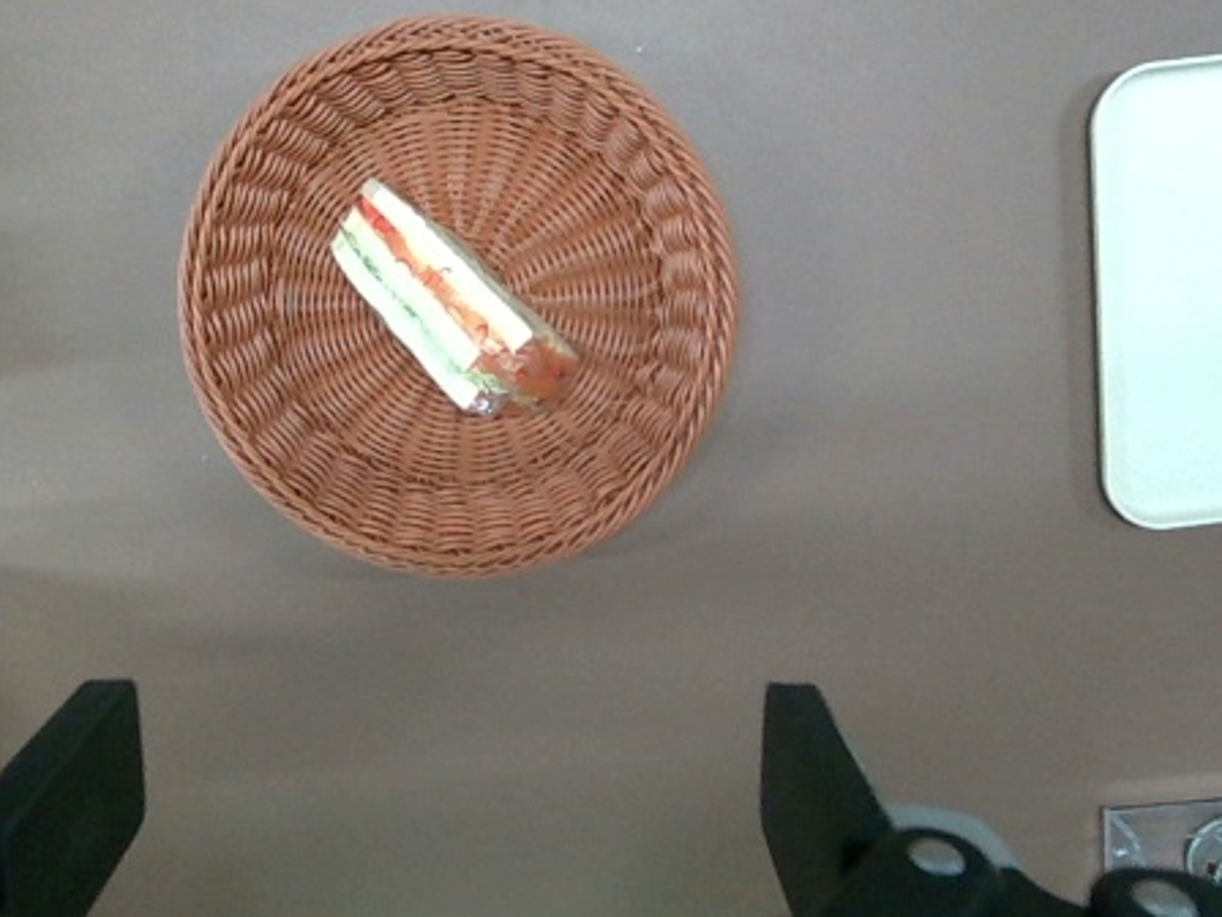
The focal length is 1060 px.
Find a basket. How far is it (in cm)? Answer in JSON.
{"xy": [492, 121], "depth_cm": 58.1}
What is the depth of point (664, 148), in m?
0.537
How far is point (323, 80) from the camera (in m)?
0.542
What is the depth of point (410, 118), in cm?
58.1
